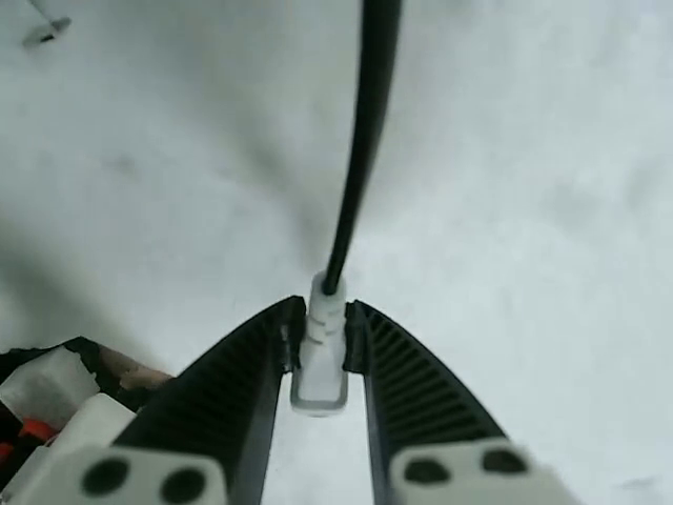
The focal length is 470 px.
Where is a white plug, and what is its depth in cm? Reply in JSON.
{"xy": [319, 394], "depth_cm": 12.8}
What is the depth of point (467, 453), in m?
0.078
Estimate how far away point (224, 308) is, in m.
0.175
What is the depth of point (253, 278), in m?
0.162
